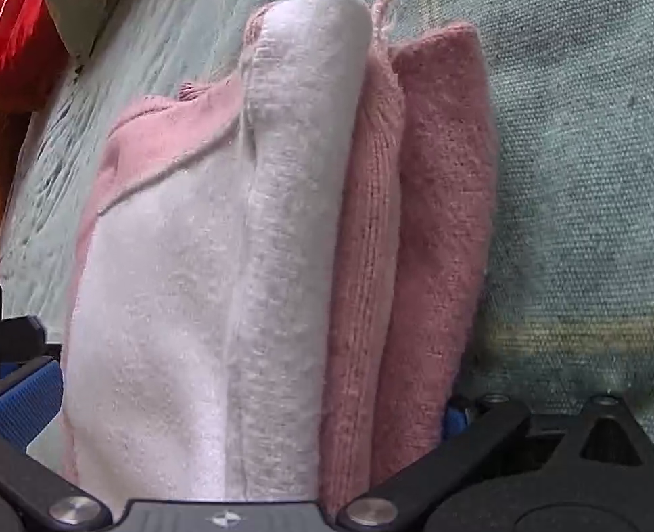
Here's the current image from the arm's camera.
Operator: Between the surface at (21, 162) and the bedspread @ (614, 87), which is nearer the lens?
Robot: the bedspread @ (614, 87)
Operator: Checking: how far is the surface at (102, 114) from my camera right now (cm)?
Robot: around 52.2 centimetres
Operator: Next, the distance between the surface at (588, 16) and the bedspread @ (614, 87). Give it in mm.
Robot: around 23 millimetres
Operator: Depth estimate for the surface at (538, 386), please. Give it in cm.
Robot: around 11.3 centimetres
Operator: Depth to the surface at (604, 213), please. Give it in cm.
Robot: around 10.7 centimetres
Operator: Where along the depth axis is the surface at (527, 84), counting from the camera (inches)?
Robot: around 5.0 inches
